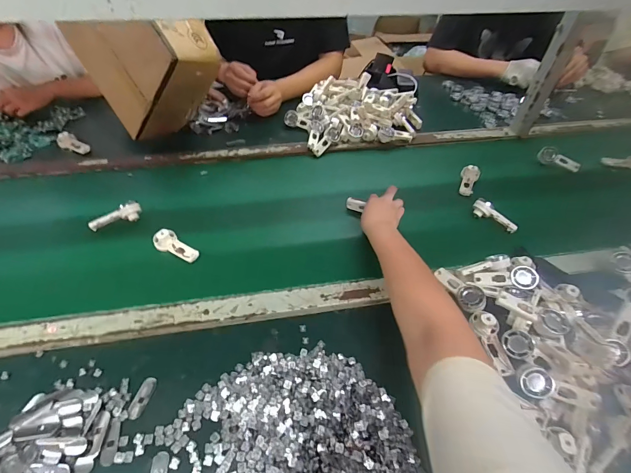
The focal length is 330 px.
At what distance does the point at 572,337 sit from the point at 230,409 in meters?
0.489

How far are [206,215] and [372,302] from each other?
1.487ft

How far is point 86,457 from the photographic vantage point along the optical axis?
388 millimetres

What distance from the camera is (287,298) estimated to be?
1.791ft

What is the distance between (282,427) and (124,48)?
2.514ft

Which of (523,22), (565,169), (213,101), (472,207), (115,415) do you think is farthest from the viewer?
(523,22)

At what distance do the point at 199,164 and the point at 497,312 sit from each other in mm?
686

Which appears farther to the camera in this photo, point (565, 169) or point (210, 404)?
point (565, 169)

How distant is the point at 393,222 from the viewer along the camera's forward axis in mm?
580

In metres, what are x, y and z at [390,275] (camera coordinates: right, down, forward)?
(0.108, 0.057, 0.482)

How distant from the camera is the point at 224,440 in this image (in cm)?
40.7

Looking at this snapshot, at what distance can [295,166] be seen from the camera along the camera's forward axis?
0.814 meters

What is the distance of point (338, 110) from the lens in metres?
0.857

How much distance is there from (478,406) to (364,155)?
0.651 meters

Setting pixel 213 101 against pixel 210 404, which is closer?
pixel 210 404

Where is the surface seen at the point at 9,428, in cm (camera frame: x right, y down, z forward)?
(-37.2, 23.5, 40.4)

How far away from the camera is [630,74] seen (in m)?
1.130

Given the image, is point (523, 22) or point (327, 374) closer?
point (327, 374)

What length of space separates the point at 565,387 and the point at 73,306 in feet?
2.771

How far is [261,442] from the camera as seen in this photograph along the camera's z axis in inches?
15.97

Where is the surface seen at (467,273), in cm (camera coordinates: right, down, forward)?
(25.7, 6.3, 56.1)

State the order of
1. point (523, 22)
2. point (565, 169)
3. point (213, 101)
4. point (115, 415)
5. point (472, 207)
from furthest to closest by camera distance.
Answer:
point (523, 22)
point (213, 101)
point (565, 169)
point (472, 207)
point (115, 415)

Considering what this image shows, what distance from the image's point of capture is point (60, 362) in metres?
0.464
